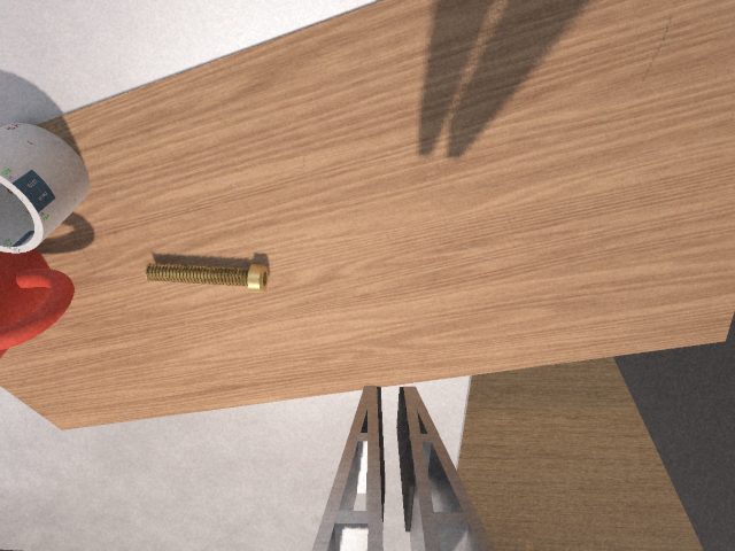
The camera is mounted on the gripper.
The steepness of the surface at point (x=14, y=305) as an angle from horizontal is 87°.
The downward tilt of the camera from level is 49°.
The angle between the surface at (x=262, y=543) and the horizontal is 0°.
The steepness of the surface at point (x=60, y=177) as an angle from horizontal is 88°.
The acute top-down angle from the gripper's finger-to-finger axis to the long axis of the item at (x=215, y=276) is 0°.
